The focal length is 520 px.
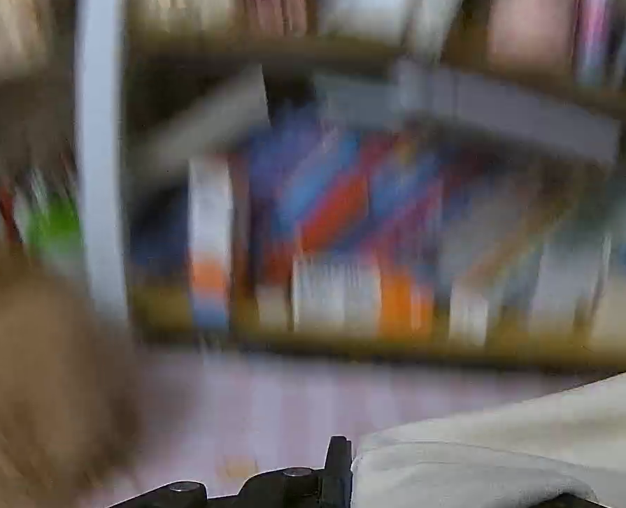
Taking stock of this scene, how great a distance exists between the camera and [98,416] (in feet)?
1.106

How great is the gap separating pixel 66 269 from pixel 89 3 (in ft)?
0.872

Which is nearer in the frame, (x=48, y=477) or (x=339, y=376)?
(x=48, y=477)

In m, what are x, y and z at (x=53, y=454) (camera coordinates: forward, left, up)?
(0.306, 0.180, -0.129)

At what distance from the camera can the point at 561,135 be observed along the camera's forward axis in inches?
17.20

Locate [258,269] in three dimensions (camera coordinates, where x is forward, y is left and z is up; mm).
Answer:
(569, 59, -16)

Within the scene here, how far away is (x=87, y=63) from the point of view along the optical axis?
419 mm

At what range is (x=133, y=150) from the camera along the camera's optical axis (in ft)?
1.605

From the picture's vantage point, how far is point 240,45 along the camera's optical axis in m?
0.456

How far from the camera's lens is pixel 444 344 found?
0.514 m

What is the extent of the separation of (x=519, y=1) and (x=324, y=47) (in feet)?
0.583

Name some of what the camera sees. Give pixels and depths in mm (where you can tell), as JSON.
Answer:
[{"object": "white upright post", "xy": [101, 119], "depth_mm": 438}, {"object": "shirt", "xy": [605, 434]}, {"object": "bookshelf", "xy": [429, 176], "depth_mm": 537}]

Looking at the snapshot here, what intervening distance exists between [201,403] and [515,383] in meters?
0.316

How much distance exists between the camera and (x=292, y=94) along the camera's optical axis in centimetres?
52.0

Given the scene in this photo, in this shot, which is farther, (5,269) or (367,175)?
(367,175)

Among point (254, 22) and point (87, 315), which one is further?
point (254, 22)

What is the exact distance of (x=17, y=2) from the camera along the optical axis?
1.335 ft

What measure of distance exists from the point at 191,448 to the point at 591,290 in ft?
1.515
